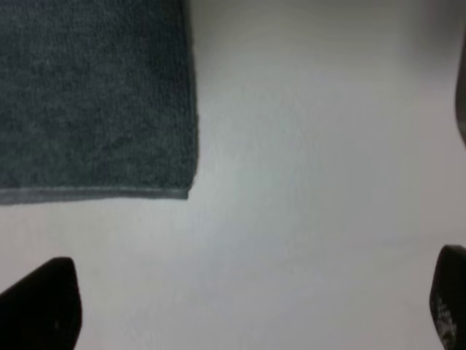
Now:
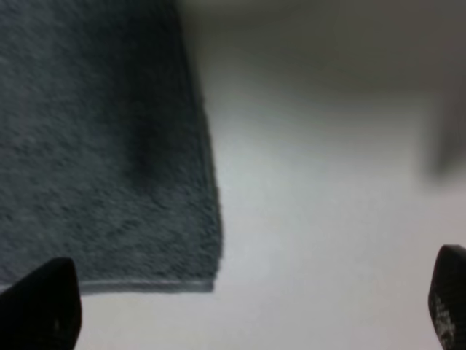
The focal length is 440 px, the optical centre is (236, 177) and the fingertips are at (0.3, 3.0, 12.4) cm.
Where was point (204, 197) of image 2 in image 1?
[188, 120]
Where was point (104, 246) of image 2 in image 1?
[100, 157]
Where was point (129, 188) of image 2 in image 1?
[126, 109]
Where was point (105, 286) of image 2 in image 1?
[98, 192]
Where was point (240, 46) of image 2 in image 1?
out of view
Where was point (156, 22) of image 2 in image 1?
out of view
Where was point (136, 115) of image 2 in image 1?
[137, 48]
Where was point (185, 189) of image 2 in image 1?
[172, 113]
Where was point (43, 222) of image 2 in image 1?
[49, 135]
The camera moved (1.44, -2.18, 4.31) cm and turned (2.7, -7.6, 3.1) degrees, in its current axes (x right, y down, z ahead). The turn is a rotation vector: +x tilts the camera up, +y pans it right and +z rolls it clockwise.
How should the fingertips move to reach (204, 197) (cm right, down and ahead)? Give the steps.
In image 1: (188, 120)
Lens distortion: small
Without the rotation = (188, 120) rotated by (-2.7, 7.6, -3.1) degrees = (244, 142)
Parallax in y = 142 - 197 = -55 px
Pixels from centre = 142 - 177 = -35 px
Depth = (focal length * move down - pixels from centre * move ahead) / parallax = (440 * (-2.18) - (-35) * 4.31) / (-55) = (-959.2 - (-150.85)) / (-55) = -808.35 / (-55) = 14.7 cm
Right of the camera = (x - centre x) * depth / focal length = (204 - 236) * 14.7 / 440 = -1.1 cm
Down from the camera = (y - centre y) * depth / focal length = (197 - 177) * 14.7 / 440 = 0.7 cm
From the fingertips = (right, down, depth) - fingertips = (-1.1, 0.7, 14.7) - (0.3, 3.0, 12.4) = (-1.4, -2.3, 2.3) cm
Between the fingers? no
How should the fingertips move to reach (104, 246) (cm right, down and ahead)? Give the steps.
In image 1: (100, 157)
Lens distortion: small
Without the rotation = (100, 157) rotated by (-2.7, 7.6, -3.1) degrees = (162, 184)
Parallax in y = 184 - 246 = -62 px
Pixels from centre = 184 - 177 = 7 px
Depth = (focal length * move down - pixels from centre * move ahead) / parallax = (440 * (-2.18) - 7 * 4.31) / (-62) = (-959.2 - 30.17) / (-62) = -989.37 / (-62) = 16.0 cm
Right of the camera = (x - centre x) * depth / focal length = (104 - 236) * 16.0 / 440 = -4.8 cm
Down from the camera = (y - centre y) * depth / focal length = (246 - 177) * 16.0 / 440 = 2.5 cm
From the fingertips = (right, down, depth) - fingertips = (-4.8, 2.5, 16.0) - (0.3, 3.0, 12.4) = (-5.1, -0.5, 3.6) cm
Between the fingers? no
